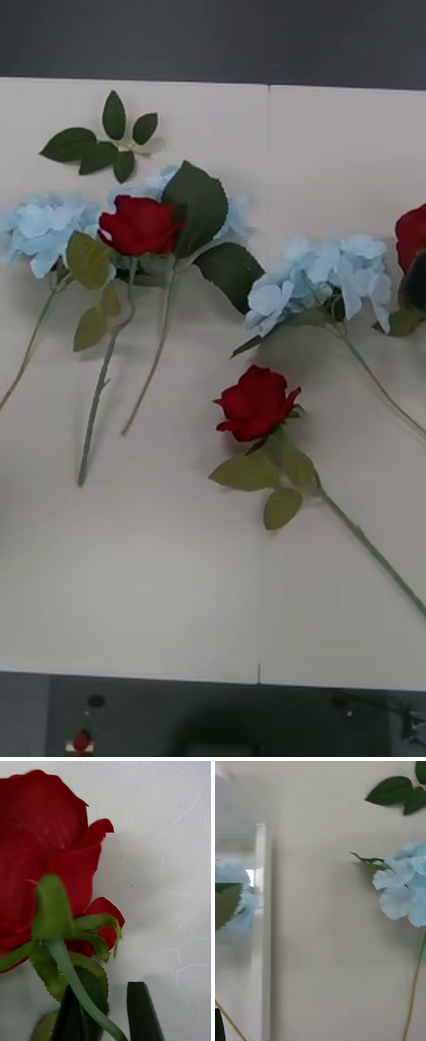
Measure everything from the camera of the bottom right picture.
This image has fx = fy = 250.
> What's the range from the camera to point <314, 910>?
33.6 centimetres
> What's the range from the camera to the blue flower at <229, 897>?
25.9 centimetres
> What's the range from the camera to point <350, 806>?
37.8 centimetres
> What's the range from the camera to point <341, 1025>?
29.9 centimetres
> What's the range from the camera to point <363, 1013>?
30.2 centimetres
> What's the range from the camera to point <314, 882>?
34.6 centimetres
